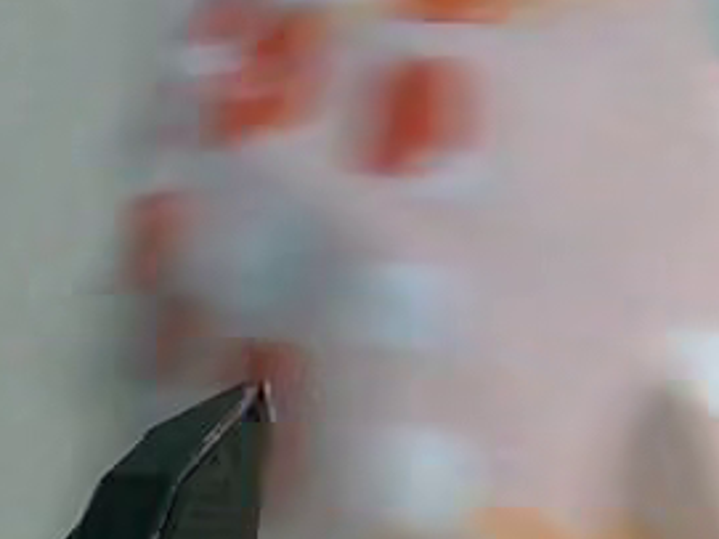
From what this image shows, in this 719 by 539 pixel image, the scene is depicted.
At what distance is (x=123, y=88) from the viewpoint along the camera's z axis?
0.28m

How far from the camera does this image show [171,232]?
0.26 m

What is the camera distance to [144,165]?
0.873ft

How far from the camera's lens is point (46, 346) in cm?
26.3

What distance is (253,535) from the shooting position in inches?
4.24
